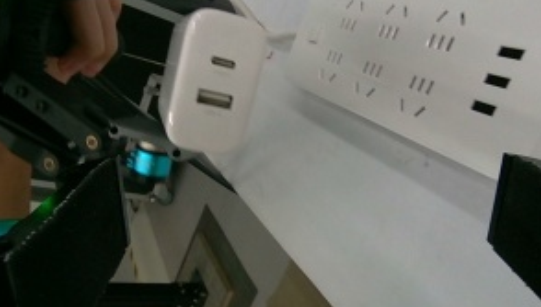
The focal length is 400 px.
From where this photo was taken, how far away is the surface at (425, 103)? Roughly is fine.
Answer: 22 cm
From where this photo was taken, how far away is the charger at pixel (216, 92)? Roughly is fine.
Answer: 14 cm
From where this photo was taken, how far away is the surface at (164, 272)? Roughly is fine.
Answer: 266 cm
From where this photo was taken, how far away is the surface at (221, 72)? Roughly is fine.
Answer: 13 cm
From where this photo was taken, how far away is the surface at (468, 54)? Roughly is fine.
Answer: 21 cm
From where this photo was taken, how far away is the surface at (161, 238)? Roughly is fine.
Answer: 283 cm
